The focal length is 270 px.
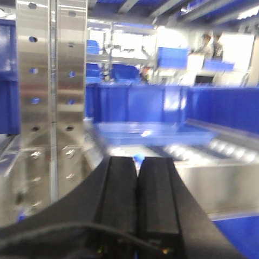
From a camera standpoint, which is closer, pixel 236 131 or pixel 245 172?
pixel 245 172

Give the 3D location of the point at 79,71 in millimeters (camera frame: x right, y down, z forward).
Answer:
(-85, -99, 452)

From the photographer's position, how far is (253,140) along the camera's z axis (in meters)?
0.77

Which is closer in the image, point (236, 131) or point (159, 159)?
point (159, 159)

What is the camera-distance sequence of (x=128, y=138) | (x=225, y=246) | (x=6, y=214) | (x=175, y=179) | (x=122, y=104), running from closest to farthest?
(x=225, y=246)
(x=175, y=179)
(x=6, y=214)
(x=128, y=138)
(x=122, y=104)

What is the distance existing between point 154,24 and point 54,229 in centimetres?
105.0

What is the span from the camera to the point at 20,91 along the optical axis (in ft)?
1.40

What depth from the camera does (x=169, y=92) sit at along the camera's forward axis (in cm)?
93.9

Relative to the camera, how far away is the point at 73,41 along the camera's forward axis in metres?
0.43

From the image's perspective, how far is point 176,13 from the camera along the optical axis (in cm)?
122.8

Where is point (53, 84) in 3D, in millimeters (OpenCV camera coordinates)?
(-131, -77, 456)

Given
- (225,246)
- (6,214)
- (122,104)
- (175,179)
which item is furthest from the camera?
(122,104)

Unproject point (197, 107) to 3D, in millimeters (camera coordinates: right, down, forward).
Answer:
(272, -88, 1067)

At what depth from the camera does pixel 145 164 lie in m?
0.11

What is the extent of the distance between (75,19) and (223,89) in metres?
0.67

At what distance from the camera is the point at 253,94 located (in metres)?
0.83

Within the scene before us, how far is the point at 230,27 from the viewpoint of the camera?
1264mm

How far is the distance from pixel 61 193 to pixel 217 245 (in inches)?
18.70

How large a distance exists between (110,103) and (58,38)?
46.8 cm

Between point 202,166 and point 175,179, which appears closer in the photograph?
point 175,179

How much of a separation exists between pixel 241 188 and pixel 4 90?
0.64 metres

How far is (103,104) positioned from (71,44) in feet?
1.46

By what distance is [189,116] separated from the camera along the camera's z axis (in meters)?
1.05
